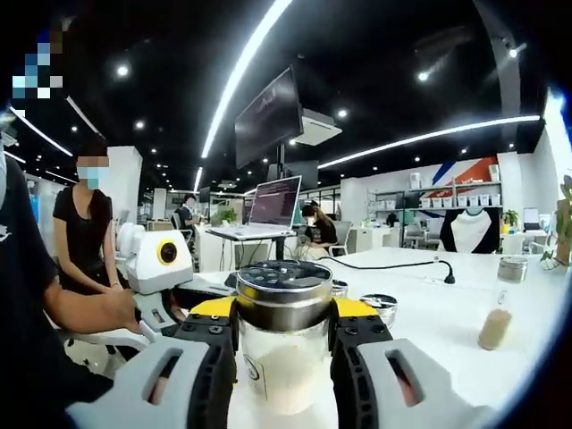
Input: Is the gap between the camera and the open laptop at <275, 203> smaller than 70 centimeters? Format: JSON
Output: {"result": false}
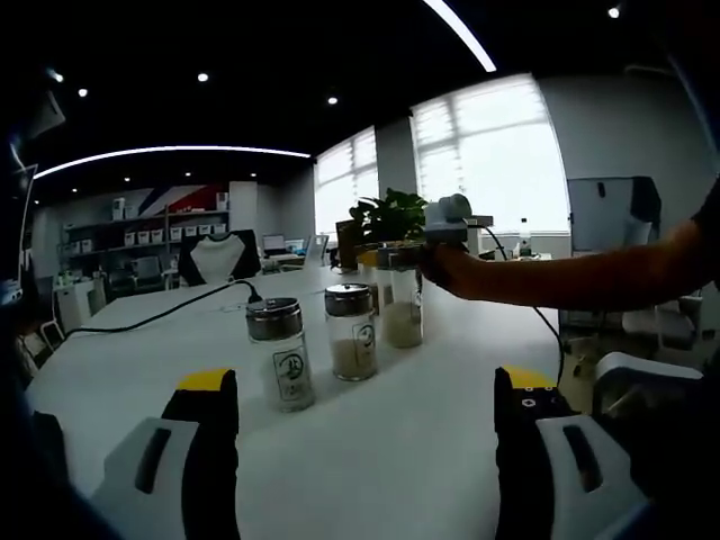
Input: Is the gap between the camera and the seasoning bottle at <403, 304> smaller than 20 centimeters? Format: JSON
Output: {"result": false}
